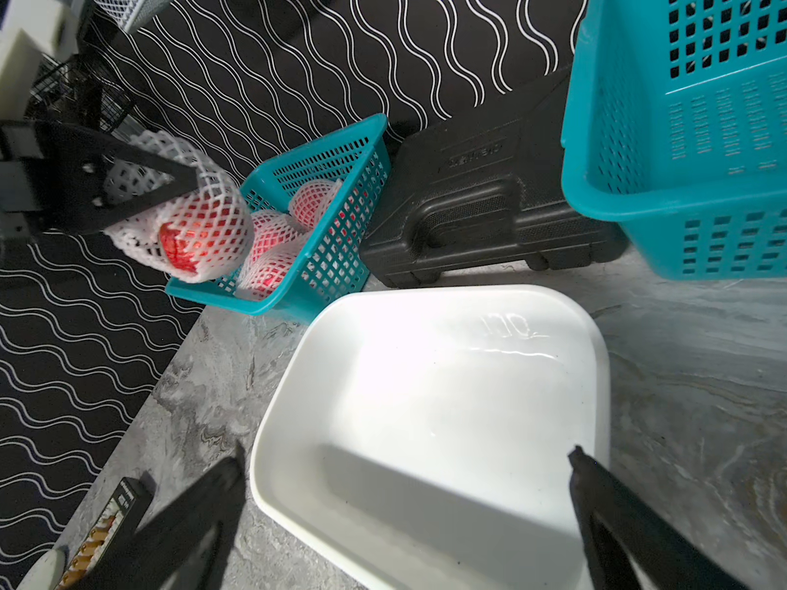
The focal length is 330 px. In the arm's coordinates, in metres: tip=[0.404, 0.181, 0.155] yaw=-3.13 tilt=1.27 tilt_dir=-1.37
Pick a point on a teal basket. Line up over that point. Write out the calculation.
Teal basket: pixel (731, 126)
Spot straight below the gripper: (544, 547)
Offset right in the image ≈ 0.209 m
Offset up in the image ≈ 0.235 m
Image right, in the arm's axes = (cos(yaw), sin(yaw)) = (cos(-3.13), sin(-3.13)) = (-1.000, -0.012)
Image up, in the arm's axes = (-sin(yaw), cos(yaw)) = (0.012, -1.000)
Move = offset right * image right + offset up * image up = 0.209 * (-1.000, -0.012) + 0.235 * (0.012, -1.000) = (-0.206, -0.238) m
Goal = tip + move = (0.404, 0.181) + (-0.206, -0.238) = (0.198, -0.057) m
Length of the move = sqrt((-0.206)^2 + (-0.238)^2) = 0.315 m
Lined up before the move (within 0.02 m)? 0.315 >= 0.02, so no
